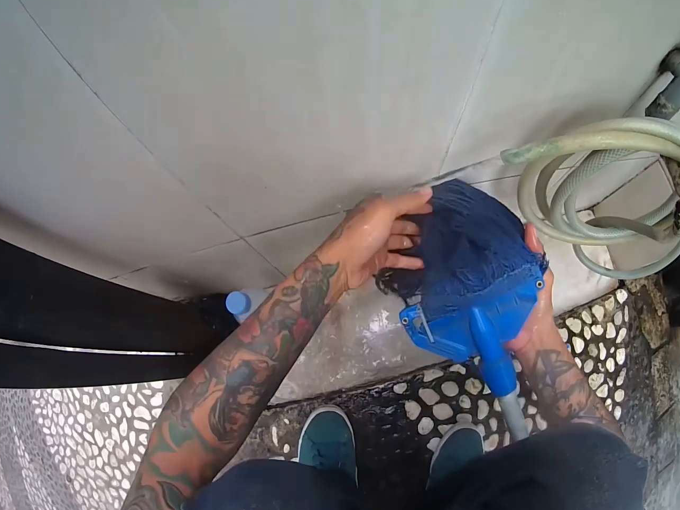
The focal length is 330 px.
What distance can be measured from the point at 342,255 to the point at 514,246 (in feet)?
0.603

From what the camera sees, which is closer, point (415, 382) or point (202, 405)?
point (202, 405)

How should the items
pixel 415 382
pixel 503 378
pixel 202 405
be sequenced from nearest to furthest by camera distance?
pixel 202 405, pixel 503 378, pixel 415 382

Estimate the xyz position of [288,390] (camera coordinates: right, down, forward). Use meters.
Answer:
(-0.106, 0.270, 0.606)

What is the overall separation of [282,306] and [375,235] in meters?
0.109

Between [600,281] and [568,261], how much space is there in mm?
111

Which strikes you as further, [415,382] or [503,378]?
[415,382]

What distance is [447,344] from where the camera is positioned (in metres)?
0.355

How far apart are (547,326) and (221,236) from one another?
16.63 inches

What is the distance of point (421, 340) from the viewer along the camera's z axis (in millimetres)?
365

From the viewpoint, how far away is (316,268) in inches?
11.75

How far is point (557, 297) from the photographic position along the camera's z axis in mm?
595

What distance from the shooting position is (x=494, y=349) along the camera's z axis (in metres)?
0.328

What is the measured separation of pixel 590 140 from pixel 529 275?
152 millimetres

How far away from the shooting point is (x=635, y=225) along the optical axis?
0.322 m

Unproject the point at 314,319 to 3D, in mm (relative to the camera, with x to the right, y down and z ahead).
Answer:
(-24, 60, 303)

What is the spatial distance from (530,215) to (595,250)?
1.344ft

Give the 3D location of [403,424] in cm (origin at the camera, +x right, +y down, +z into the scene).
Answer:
(11.3, 31.5, 53.4)

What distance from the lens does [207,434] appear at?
23.5 centimetres

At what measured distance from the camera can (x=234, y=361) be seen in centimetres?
26.4

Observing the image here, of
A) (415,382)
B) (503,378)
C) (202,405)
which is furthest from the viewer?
(415,382)

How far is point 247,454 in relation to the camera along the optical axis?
20.90 inches
